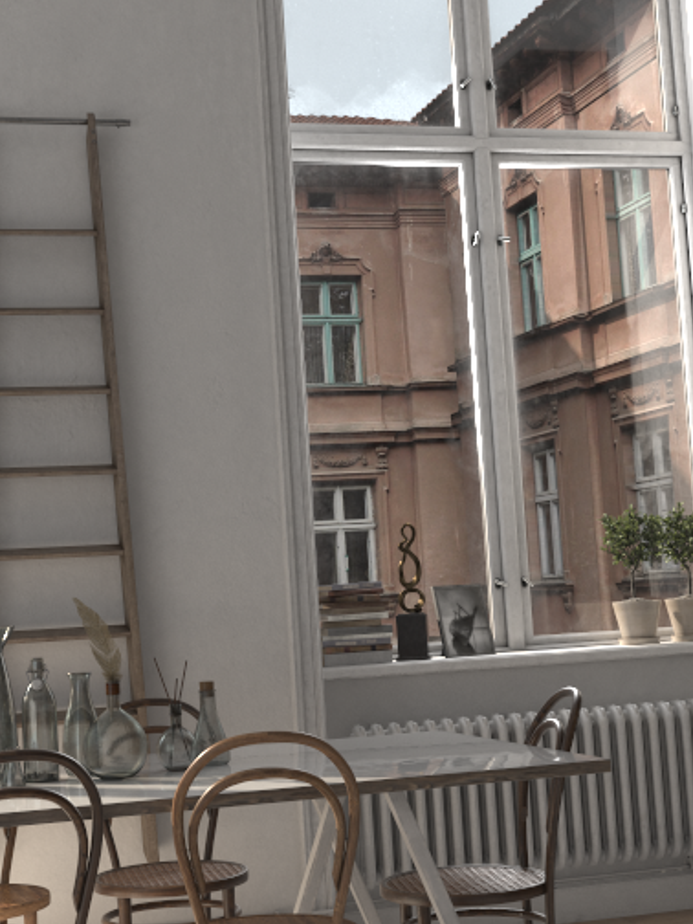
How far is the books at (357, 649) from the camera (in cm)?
571.3
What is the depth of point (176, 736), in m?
4.038
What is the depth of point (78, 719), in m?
4.061
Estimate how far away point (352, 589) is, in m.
5.745
